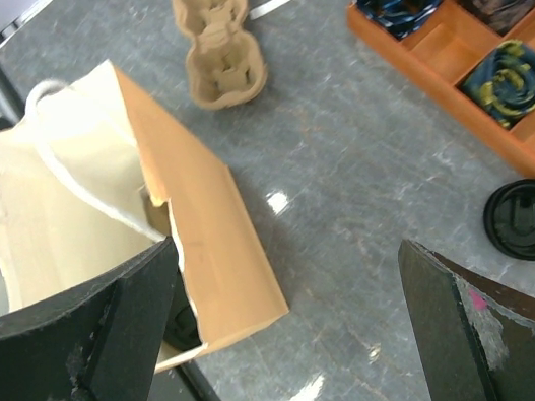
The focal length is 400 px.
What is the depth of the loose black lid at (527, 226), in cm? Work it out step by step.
True size ≈ 8.9 cm
Edge pixels: (527, 179), (527, 260)
Apparent size = 260 - 179 = 81 px
Distance from the camera = focal length × true size / apparent size = 400 × 8.9 / 81 = 44.0 cm
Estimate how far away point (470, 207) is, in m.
0.479
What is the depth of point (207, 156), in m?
0.451
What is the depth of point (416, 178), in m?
0.498
